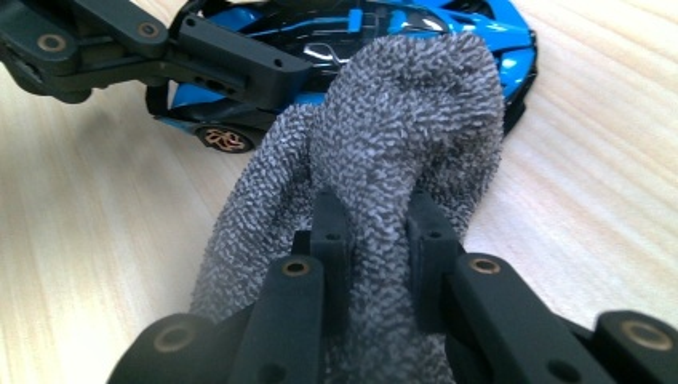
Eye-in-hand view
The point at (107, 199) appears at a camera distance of 16.9cm.
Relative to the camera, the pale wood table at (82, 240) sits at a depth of 16.3cm.
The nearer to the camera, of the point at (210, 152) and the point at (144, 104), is the point at (210, 152).
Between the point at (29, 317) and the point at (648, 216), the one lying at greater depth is the point at (29, 317).
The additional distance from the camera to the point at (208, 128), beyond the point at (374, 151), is 6.5cm.
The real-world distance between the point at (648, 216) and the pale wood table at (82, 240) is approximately 22.3cm.
